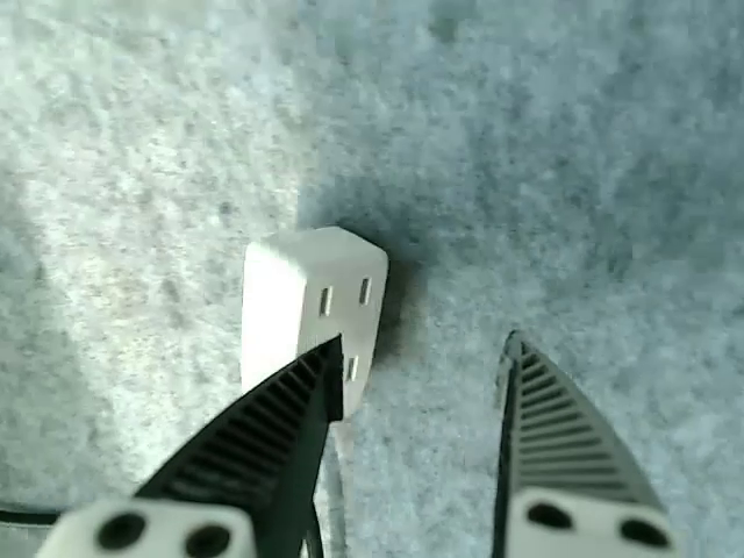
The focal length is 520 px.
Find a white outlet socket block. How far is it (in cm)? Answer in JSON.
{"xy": [306, 306], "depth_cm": 11.6}
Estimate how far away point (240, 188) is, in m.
0.132
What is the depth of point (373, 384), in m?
0.154
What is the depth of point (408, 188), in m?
0.129
